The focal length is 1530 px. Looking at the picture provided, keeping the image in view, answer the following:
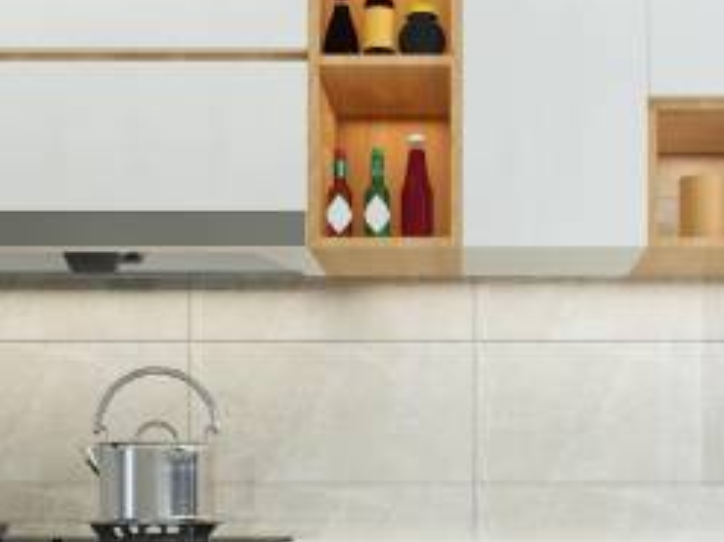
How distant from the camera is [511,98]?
9.89 feet

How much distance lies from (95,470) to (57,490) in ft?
1.05

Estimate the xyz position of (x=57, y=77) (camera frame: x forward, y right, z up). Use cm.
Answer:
(308, -59, 37)

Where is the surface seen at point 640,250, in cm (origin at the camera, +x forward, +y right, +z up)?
(302, 55, 4)

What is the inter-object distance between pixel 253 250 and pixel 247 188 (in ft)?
0.40

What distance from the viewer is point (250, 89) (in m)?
3.04

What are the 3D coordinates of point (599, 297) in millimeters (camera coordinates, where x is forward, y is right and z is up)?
(3362, 524, -58)

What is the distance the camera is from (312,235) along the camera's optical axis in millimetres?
3026

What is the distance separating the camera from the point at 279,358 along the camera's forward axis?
341 cm

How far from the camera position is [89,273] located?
330 cm

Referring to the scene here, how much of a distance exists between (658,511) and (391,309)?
0.74m

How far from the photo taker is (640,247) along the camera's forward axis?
9.84 ft

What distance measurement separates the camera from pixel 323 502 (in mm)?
3358

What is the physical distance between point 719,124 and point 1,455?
5.60 ft

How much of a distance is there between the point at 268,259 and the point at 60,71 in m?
0.55

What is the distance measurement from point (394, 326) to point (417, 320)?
53 millimetres

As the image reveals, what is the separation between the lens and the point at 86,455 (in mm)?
3211

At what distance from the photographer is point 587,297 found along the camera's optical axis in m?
3.36
